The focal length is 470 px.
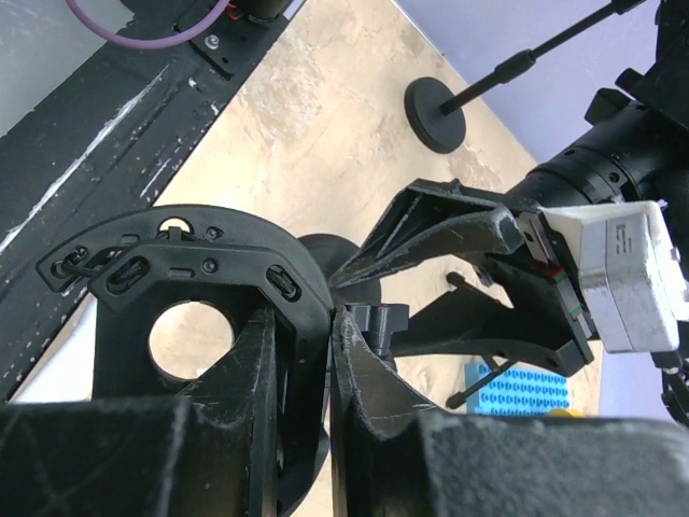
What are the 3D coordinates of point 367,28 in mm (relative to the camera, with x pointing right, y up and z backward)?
(30, 307, -629)

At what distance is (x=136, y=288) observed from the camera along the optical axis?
0.126 m

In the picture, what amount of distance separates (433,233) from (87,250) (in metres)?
0.171

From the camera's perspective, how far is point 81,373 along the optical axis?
321mm

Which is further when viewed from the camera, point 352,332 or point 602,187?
point 602,187

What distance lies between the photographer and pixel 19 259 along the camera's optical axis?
1.018 feet

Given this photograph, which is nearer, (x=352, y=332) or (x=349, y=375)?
(x=349, y=375)

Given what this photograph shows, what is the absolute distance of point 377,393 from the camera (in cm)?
8.6

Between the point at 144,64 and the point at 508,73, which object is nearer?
the point at 144,64

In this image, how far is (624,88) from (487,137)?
19.69 inches

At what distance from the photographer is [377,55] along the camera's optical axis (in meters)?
0.626

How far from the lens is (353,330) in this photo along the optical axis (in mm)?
126

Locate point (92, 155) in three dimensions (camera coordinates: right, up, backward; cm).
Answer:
(-20.2, 8.2, -35.9)

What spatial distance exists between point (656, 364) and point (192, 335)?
1.026 ft

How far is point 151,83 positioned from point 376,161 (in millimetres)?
271

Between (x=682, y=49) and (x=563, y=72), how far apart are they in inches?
22.53

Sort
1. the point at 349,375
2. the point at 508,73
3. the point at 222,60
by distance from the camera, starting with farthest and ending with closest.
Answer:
the point at 508,73 → the point at 222,60 → the point at 349,375

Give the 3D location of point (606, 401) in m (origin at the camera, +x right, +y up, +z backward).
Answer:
(0.415, -0.227, -0.768)

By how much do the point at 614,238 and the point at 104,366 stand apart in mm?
186

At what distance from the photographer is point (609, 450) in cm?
3.6

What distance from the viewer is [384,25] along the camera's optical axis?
654 millimetres

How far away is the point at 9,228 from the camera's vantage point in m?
0.308

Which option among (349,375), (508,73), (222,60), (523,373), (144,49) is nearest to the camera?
(349,375)
